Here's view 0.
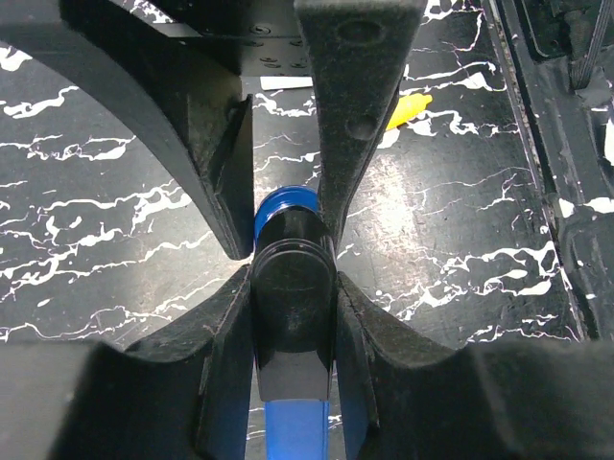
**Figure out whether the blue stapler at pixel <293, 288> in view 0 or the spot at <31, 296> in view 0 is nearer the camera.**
the blue stapler at pixel <293, 288> in view 0

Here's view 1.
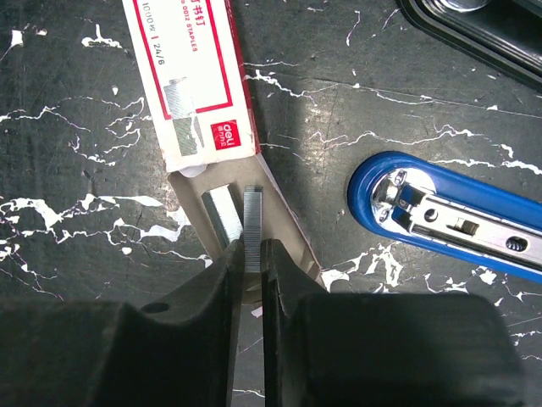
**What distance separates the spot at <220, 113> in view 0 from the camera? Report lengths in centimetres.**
about 12.6 cm

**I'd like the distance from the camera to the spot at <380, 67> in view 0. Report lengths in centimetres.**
about 7.2 cm

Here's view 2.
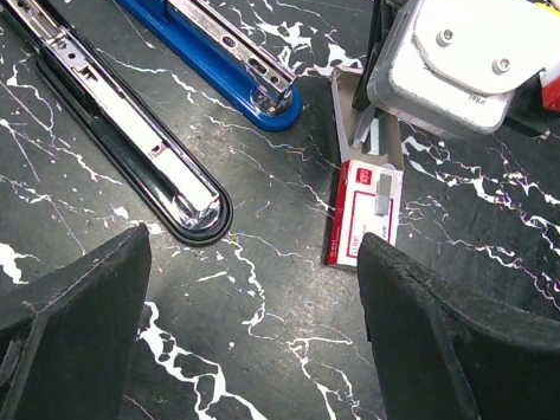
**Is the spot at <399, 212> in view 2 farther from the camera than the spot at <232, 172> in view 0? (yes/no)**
yes

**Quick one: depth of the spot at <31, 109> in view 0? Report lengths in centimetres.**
about 32.3 cm

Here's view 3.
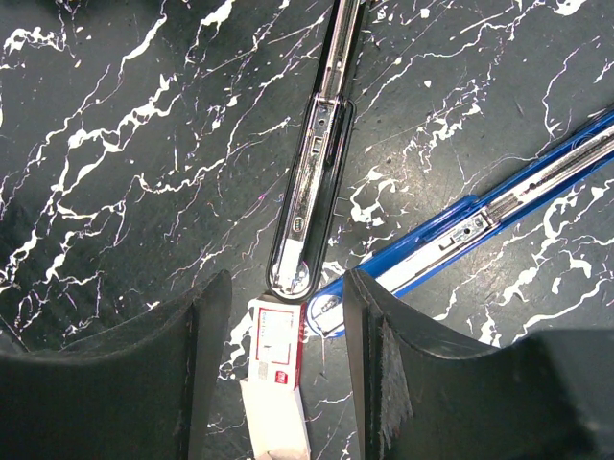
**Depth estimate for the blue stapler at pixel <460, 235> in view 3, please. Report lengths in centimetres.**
about 24.3 cm

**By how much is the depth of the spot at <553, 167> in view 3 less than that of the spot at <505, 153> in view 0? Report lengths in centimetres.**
7.7 cm

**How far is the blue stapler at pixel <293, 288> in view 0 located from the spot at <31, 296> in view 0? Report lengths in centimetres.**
about 28.8 cm

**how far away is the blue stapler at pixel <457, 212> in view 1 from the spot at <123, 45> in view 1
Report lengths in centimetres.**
about 14.7 cm

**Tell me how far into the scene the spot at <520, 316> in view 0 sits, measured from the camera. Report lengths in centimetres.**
about 29.1 cm

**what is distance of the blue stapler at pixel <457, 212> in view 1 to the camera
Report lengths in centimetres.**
about 12.1 cm

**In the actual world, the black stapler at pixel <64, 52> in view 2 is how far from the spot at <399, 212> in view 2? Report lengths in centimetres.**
about 23.2 cm

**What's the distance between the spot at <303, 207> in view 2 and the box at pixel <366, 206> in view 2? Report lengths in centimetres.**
about 4.0 cm

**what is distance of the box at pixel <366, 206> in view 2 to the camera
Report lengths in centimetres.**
about 29.4 cm

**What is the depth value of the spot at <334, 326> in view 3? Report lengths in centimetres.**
about 27.8 cm

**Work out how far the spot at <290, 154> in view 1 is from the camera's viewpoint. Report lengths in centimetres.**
about 14.6 cm

